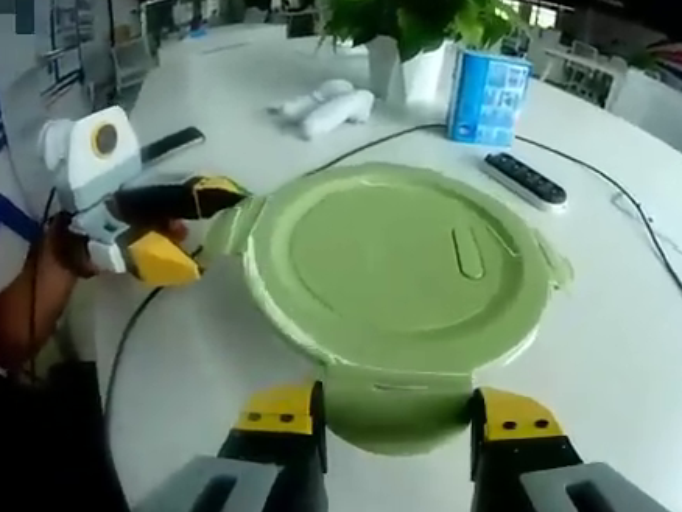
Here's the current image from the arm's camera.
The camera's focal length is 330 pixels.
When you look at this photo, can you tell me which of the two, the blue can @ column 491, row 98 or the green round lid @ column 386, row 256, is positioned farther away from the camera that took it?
I'd go with the blue can.
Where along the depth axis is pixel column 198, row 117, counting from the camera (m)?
Pixel column 198, row 117 sits about 0.547 m away.
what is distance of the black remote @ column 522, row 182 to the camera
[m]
Close to 0.330 m.
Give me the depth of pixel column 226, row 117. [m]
The camera is 0.533 m from pixel column 226, row 117.
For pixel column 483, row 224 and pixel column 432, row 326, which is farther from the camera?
Farther: pixel column 483, row 224
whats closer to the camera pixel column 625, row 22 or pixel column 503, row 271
Pixel column 503, row 271 is closer.
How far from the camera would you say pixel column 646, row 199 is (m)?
Somewhere near 0.327 m.
